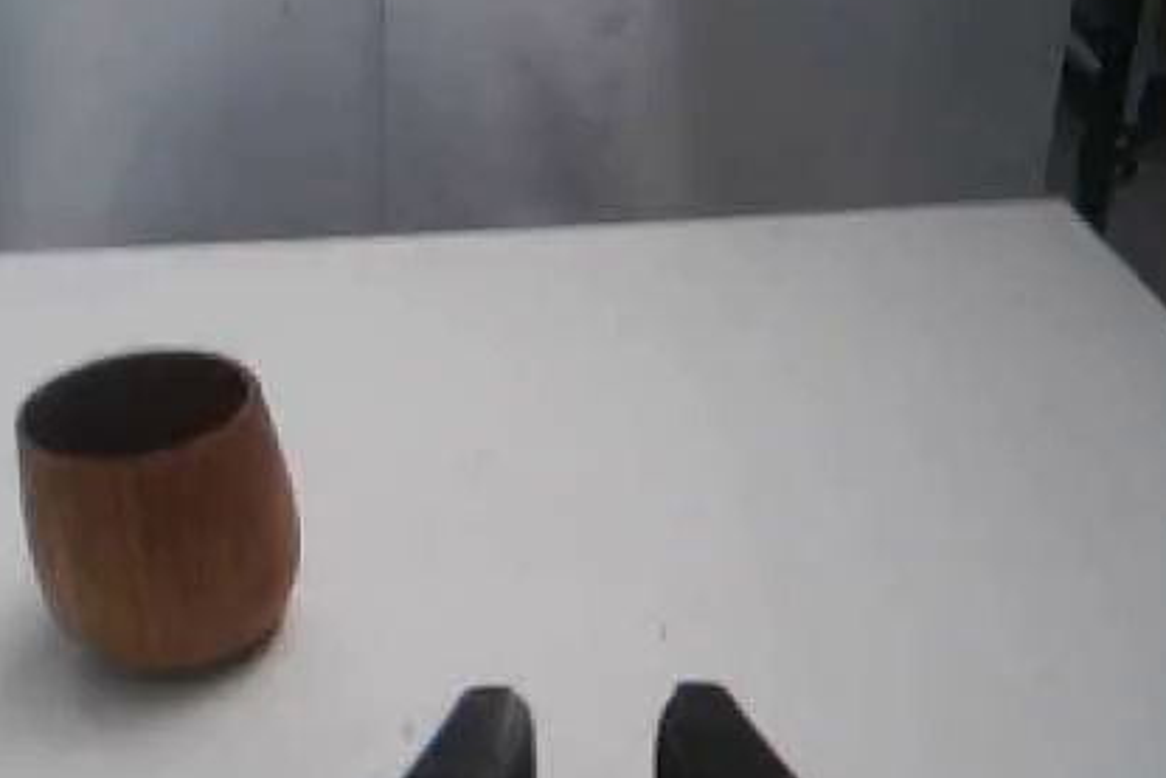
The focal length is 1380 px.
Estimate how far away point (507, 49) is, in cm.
80.6
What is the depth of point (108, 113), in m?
0.827
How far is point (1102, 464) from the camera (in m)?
0.502
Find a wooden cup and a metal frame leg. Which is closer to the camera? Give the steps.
Wooden cup: at (161, 518), depth: about 37.0 cm
Metal frame leg: at (1122, 23), depth: about 92.2 cm
Compare the depths: 37.0 < 92.2
Answer: wooden cup
